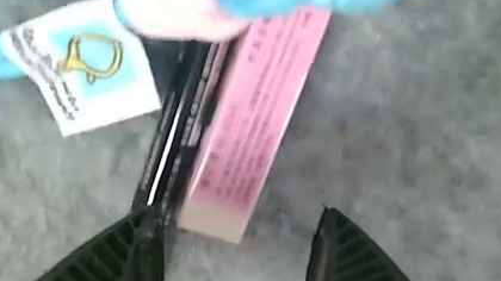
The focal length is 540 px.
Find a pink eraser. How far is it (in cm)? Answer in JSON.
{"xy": [254, 138], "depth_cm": 12.1}
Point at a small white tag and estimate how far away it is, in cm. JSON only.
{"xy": [75, 69], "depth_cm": 12.4}
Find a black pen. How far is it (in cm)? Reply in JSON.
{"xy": [177, 138], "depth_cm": 12.7}
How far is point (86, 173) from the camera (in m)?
0.136
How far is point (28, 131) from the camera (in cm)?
13.3
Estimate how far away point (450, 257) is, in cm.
14.5
